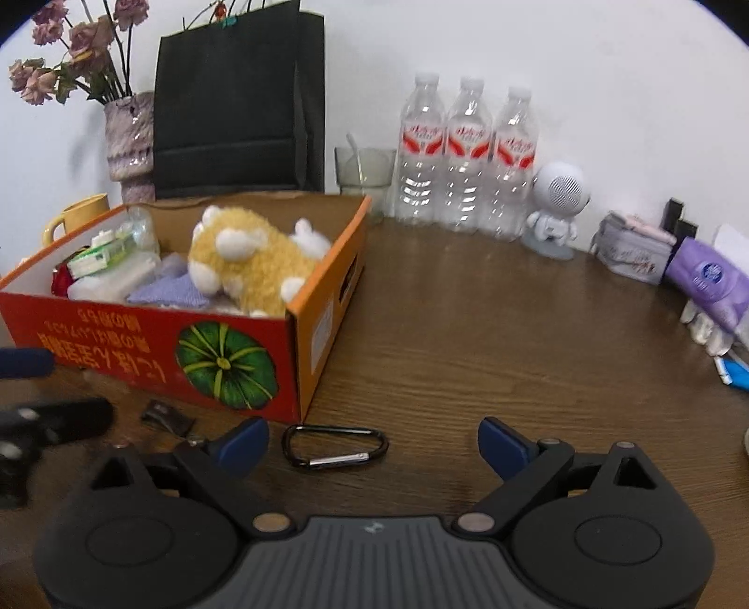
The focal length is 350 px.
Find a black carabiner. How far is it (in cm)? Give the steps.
Location: (360, 457)
Endpoints: (282, 445), (386, 451)
Size in pixels = √((386 − 282)² + (451 − 445)²) = 104 px
True size ≈ 5.4 cm
Distance from the camera = focal length × true size ÷ size in pixels = 350 × 5.4 ÷ 104 = 18.2 cm
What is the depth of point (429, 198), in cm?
46.5
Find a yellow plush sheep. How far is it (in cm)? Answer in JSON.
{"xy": [240, 254], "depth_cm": 19.0}
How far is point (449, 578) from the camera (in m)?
0.042
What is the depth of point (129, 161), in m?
0.415
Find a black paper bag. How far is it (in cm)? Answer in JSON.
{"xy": [240, 92], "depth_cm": 34.8}
